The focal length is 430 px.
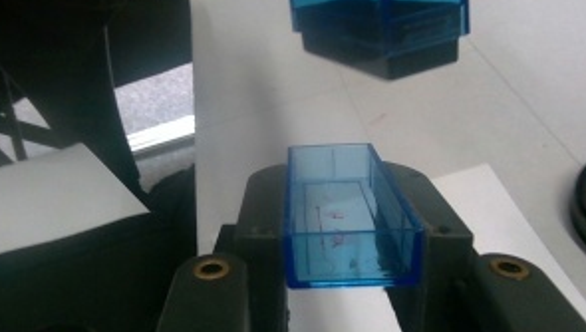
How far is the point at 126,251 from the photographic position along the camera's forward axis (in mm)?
254

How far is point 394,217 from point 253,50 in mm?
284

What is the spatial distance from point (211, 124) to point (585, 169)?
21.7 centimetres

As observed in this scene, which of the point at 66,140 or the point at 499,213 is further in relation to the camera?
the point at 66,140

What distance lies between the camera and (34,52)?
35.6 centimetres

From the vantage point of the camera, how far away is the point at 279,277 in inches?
3.02

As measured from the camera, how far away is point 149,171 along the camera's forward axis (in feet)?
4.34

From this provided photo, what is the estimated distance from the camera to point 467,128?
245mm

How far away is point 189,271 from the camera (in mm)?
70

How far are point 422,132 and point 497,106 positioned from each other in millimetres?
47

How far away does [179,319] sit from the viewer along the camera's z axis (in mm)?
59

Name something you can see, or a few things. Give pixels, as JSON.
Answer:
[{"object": "cap", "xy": [350, 215]}]

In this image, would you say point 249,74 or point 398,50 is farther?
point 249,74

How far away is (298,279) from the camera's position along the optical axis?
77 mm

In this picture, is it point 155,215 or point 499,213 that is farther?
point 155,215

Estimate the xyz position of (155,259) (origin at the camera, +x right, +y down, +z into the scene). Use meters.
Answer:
(-0.081, 0.055, 0.252)

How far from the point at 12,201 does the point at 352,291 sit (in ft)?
0.74

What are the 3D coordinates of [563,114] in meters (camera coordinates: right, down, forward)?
(0.149, -0.028, 0.237)
